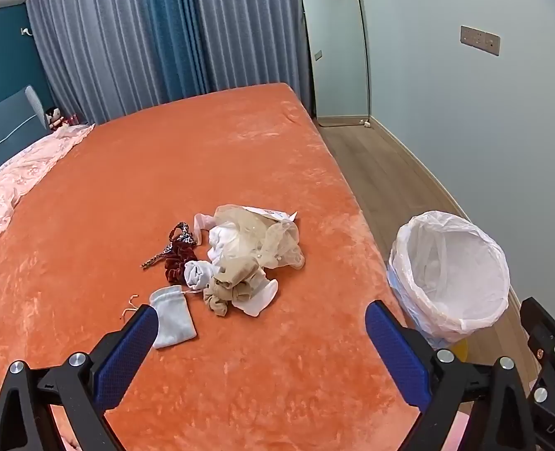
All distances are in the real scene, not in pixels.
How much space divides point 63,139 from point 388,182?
2165 mm

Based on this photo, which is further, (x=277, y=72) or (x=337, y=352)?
(x=277, y=72)

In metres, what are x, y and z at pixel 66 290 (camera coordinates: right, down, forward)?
(-0.475, 0.147, 0.416)

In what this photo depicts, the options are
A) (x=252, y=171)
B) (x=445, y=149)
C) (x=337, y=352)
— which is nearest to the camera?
(x=337, y=352)

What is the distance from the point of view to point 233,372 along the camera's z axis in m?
0.304

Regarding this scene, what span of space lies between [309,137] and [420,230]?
1.608ft

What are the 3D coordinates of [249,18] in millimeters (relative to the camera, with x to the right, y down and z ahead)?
(-176, -1576, 1459)

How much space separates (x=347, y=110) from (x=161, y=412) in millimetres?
2350

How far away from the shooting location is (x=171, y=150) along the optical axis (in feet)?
2.796

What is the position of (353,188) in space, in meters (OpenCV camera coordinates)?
(0.429, -0.209, 1.383)

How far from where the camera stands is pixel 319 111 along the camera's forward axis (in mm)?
2045

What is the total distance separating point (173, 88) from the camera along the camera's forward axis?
5.743 ft

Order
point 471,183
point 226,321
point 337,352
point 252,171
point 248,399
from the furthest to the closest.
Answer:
point 471,183 > point 252,171 > point 226,321 > point 337,352 > point 248,399

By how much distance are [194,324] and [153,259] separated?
0.578 ft

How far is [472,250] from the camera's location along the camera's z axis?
0.425m

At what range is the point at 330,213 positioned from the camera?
0.523m

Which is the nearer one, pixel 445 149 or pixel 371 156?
pixel 445 149

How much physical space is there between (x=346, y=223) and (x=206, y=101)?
3.943ft

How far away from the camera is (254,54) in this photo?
1675mm

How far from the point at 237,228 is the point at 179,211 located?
0.760 ft

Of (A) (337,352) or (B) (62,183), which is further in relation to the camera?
(B) (62,183)

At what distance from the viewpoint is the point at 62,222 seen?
0.610 metres

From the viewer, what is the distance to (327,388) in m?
0.276
